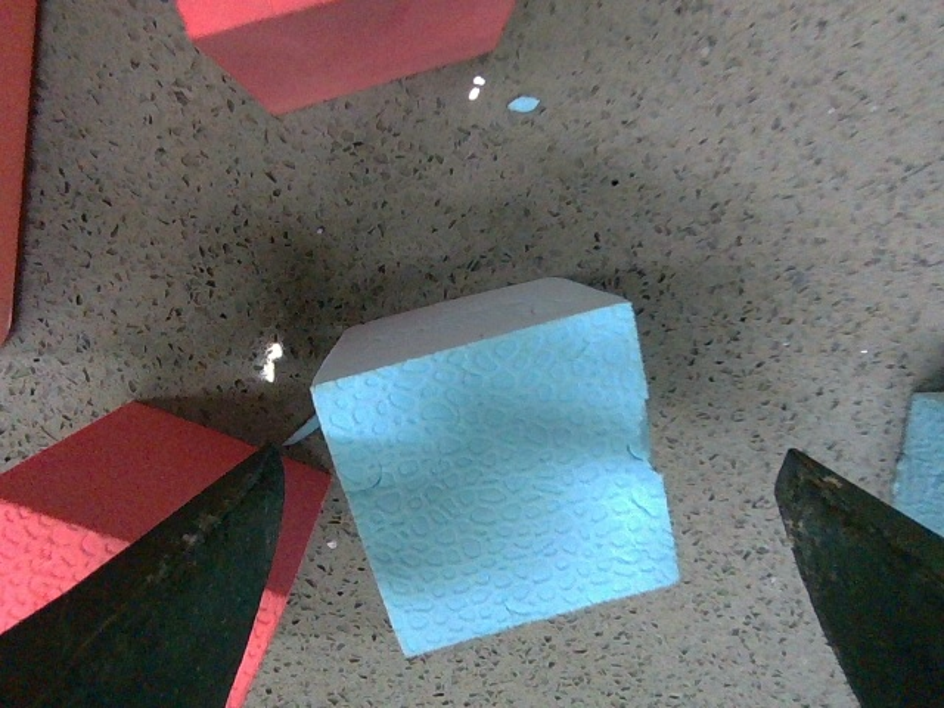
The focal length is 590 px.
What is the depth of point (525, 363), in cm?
10.1
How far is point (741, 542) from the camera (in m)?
0.182
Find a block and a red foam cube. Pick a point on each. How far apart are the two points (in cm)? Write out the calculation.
Block: at (483, 416), depth ≈ 10.2 cm
Red foam cube: at (93, 493), depth ≈ 11.0 cm
Difference across the image ≈ 7.5 cm
Depth difference = 11.0 - 10.2 = 0.8 cm
Distance = √(difference across the image² + depth difference²) = √(7.5² + 0.8²) = 7.5 cm
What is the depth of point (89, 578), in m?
0.068
